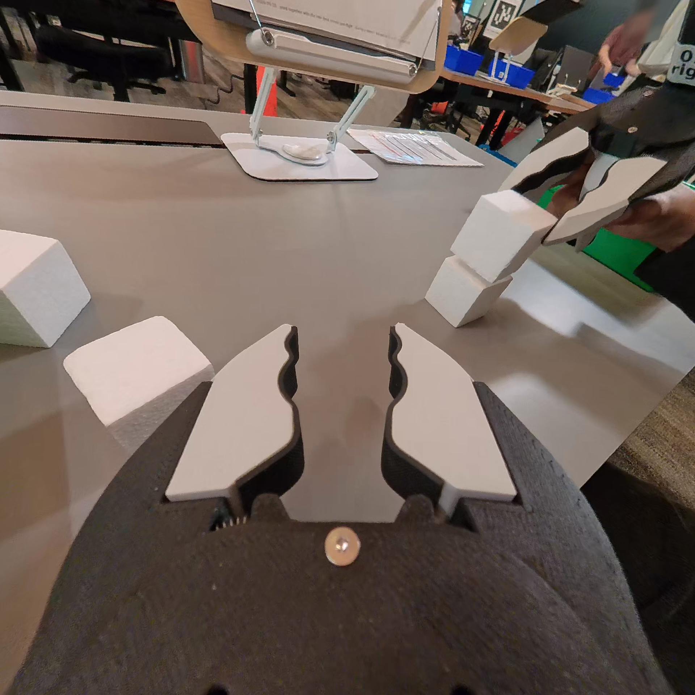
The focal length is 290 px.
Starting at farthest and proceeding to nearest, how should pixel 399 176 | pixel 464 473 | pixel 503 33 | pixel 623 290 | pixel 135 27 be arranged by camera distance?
pixel 503 33 > pixel 135 27 > pixel 399 176 > pixel 623 290 > pixel 464 473

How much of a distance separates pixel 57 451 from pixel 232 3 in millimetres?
396

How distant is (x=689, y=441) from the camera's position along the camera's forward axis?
125.0 centimetres

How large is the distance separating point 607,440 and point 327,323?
0.25m

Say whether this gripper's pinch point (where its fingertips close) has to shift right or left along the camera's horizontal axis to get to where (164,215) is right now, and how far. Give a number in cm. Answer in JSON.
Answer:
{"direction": "left", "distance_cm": 19.0}

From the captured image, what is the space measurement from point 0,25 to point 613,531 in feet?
15.79

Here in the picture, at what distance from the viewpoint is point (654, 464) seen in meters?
1.13

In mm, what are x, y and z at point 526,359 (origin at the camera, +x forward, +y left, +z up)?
(278, -170, -11)

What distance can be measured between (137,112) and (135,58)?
1552mm

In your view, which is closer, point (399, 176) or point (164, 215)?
point (164, 215)

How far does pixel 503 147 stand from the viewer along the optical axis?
2.80m

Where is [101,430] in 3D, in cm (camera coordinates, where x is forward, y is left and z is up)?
(16.3, 13.7, -4.7)

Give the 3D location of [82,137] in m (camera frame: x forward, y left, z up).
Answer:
(0.374, 0.339, 0.269)

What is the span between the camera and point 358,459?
0.601 feet

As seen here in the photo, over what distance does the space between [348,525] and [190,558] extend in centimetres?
2.7

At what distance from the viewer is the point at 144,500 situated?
60 millimetres

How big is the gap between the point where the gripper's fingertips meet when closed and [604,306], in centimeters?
40.5

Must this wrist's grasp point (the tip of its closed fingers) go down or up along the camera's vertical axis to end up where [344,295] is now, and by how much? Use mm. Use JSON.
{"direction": "up", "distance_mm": 40}

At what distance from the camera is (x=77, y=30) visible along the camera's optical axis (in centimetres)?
124.6

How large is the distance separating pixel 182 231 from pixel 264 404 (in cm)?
28.6

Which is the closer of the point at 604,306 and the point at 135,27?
the point at 604,306

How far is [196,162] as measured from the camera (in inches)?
15.58

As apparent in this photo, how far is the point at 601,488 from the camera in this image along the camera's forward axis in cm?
30.7

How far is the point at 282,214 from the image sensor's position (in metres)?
0.36

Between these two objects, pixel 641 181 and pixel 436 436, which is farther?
pixel 641 181

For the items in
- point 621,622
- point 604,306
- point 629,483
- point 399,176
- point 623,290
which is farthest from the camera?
point 399,176

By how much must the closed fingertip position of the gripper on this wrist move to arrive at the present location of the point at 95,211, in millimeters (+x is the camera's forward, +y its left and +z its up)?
(139, 244, 123)
